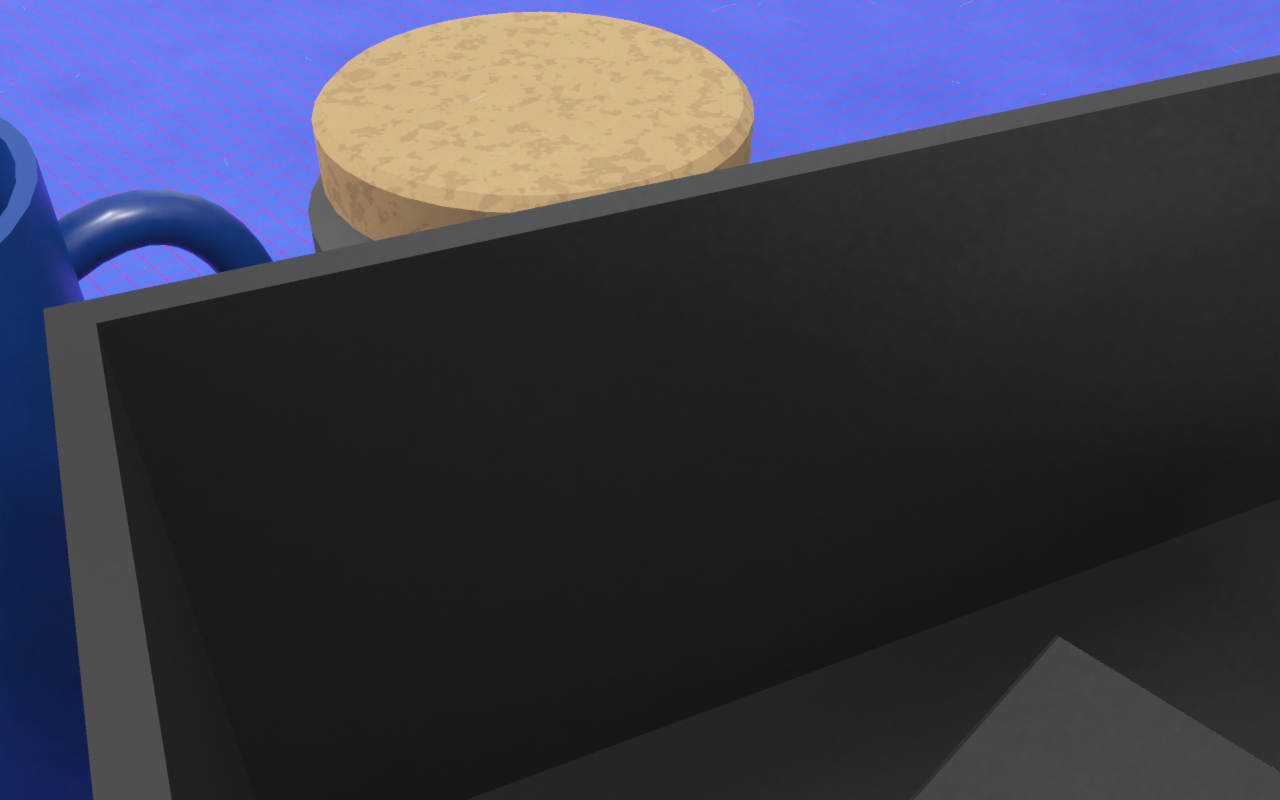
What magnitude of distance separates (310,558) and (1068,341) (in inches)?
5.29

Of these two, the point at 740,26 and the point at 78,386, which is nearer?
the point at 78,386

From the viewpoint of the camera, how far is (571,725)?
218mm

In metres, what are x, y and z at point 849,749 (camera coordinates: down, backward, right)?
(0.067, -0.228, 0.040)

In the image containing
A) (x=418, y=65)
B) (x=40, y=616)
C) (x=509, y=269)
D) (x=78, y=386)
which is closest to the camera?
(x=78, y=386)

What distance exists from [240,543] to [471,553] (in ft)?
0.114

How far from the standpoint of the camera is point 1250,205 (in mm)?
210

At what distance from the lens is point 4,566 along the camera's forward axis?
0.178 meters

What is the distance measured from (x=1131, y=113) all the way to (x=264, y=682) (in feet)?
0.519

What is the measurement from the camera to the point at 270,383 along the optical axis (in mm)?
148

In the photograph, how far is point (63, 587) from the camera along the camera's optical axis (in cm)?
19.0

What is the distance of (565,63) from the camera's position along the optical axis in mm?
222

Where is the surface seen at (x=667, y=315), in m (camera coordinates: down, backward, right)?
(-0.012, -0.168, 0.004)

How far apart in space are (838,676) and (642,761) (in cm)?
4.5

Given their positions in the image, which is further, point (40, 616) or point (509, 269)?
point (40, 616)

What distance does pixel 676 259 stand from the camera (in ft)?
0.534

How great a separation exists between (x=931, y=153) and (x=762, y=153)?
0.257 m

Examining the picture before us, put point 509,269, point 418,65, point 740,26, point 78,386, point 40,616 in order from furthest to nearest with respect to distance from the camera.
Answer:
1. point 740,26
2. point 418,65
3. point 40,616
4. point 509,269
5. point 78,386

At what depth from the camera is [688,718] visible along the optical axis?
0.765 ft

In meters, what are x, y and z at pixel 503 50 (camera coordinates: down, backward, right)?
(-0.067, -0.226, -0.026)

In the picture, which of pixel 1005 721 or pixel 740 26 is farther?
pixel 740 26

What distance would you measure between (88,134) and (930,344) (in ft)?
1.135

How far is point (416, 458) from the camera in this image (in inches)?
6.48
